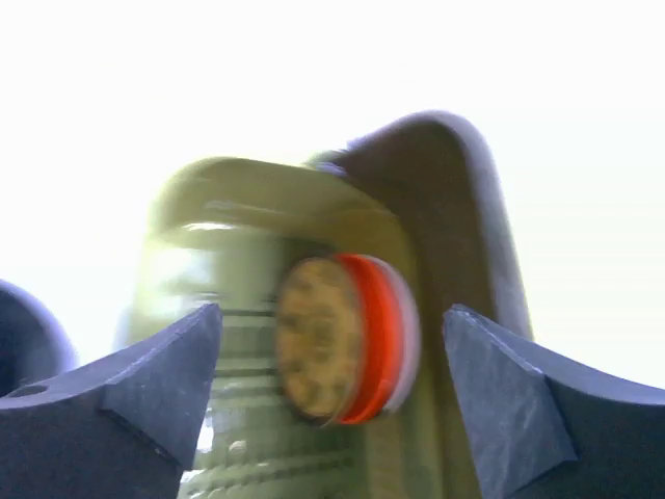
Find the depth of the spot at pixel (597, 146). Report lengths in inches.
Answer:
18.3 inches
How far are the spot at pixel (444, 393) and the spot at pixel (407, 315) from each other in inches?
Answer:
3.5 inches
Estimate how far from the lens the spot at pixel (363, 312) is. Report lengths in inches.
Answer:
13.0 inches
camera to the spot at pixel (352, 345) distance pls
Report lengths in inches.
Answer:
13.0 inches
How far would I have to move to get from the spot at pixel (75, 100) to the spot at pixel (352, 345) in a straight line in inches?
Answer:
14.4 inches
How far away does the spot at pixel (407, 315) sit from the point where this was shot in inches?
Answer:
13.1 inches
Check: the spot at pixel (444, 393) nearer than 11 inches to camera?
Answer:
no
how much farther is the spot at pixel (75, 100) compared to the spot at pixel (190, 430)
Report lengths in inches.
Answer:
11.3 inches
